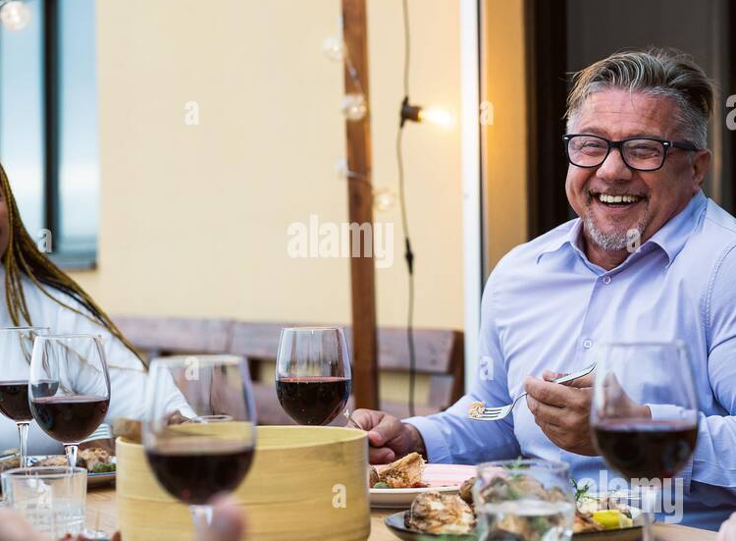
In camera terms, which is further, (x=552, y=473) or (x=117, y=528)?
(x=117, y=528)

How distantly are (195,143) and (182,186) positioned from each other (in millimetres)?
240

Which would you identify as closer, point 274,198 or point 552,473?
point 552,473

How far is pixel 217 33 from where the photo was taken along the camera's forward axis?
5334 millimetres

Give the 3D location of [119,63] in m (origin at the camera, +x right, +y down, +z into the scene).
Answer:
(-1.28, -1.06, 6.09)

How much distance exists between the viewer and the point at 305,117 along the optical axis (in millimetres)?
4817

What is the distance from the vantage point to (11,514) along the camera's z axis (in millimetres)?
1011

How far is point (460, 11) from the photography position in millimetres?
4049

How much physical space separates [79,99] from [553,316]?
480cm

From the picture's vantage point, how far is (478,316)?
4.01 meters

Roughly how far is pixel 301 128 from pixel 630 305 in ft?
8.91

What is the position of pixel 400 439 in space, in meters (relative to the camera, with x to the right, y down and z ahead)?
(0.06, 0.30, 2.13)

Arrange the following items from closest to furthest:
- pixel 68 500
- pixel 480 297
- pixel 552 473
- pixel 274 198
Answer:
1. pixel 552 473
2. pixel 68 500
3. pixel 480 297
4. pixel 274 198

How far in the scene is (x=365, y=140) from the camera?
4.08 metres

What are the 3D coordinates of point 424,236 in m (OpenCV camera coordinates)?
(0.20, -0.12, 4.27)

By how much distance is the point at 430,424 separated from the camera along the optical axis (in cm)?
231

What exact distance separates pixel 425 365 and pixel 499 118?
900 mm

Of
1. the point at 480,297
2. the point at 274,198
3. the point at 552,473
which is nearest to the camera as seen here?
the point at 552,473

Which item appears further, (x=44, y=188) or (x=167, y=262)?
(x=44, y=188)

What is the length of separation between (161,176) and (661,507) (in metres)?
4.36

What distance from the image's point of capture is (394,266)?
438 cm

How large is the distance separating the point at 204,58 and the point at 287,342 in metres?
3.91

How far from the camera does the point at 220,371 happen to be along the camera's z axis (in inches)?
42.9
